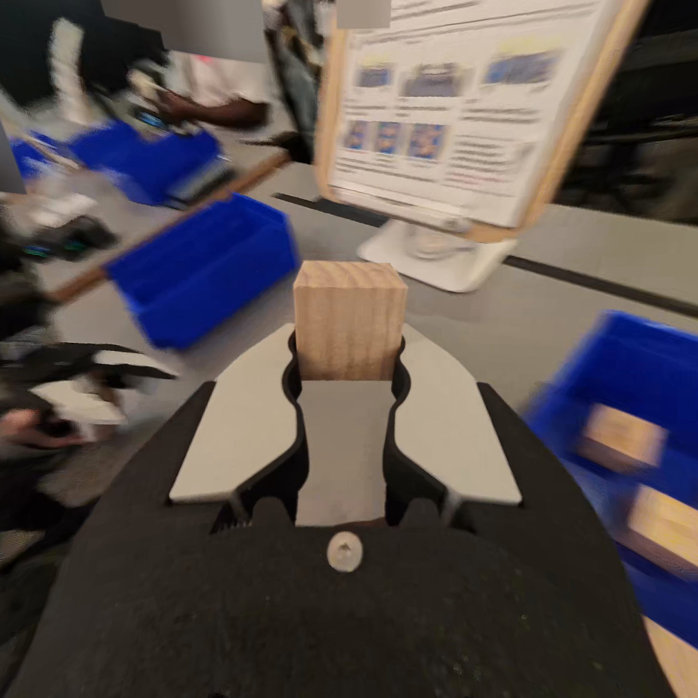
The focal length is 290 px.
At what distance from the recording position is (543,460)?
2.72 inches

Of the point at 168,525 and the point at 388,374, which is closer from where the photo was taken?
the point at 168,525

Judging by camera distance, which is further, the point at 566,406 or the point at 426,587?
the point at 566,406

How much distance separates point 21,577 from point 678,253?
3.015 ft

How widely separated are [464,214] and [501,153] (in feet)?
0.203

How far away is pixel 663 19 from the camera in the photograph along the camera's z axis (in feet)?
2.807

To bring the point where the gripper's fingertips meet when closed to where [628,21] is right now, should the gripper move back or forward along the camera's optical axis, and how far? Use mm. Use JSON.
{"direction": "forward", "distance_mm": 76}

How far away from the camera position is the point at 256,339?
0.480m

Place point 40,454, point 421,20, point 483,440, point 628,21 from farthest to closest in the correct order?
point 40,454 > point 421,20 > point 628,21 > point 483,440

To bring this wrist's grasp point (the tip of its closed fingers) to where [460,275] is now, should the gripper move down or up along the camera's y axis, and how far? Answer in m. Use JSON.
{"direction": "up", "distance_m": 0.106}

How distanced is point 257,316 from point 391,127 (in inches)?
13.33

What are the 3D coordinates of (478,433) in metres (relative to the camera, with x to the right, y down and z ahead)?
(0.033, 0.022, 0.076)

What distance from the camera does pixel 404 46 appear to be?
328mm

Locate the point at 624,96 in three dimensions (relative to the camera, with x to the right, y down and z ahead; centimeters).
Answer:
(95.4, -87.5, 101.6)

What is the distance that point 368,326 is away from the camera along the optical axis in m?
0.105

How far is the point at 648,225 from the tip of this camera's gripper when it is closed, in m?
0.564

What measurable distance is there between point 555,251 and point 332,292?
1.624 feet

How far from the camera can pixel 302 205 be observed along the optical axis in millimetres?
726

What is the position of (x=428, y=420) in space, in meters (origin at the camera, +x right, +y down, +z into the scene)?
(0.022, 0.019, 0.079)

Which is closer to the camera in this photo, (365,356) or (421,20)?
(365,356)

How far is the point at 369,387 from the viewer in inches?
14.92

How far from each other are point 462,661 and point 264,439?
0.175 feet

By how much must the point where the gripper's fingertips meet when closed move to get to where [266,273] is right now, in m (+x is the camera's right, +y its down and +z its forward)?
(-0.148, -0.126, 0.384)

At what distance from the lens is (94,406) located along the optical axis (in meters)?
0.287

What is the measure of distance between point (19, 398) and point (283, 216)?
40.7 cm

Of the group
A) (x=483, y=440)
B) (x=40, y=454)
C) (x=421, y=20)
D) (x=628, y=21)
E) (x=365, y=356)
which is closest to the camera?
(x=483, y=440)

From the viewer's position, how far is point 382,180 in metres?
0.387
